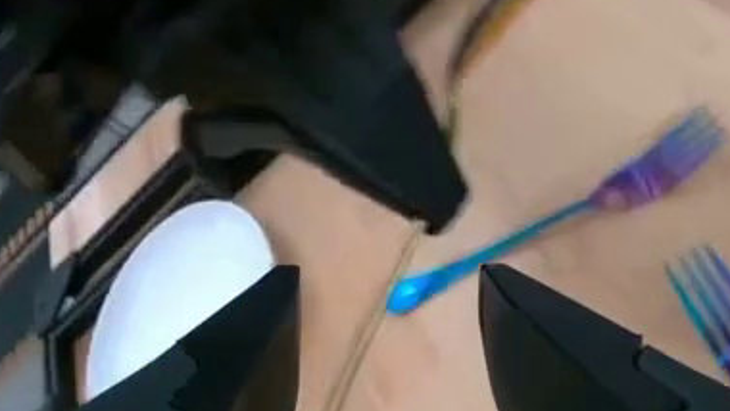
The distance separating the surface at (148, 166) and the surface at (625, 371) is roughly 23.0 inches.
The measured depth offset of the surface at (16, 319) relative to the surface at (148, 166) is 70.9 inches.
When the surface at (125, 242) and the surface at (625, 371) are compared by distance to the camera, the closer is the surface at (625, 371).
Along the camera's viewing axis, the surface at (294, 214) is 18.2 inches out.
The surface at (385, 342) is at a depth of 14.7 inches.
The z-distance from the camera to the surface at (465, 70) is 16.6 inches.
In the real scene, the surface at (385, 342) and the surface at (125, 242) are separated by 11.8 inches, point to point.
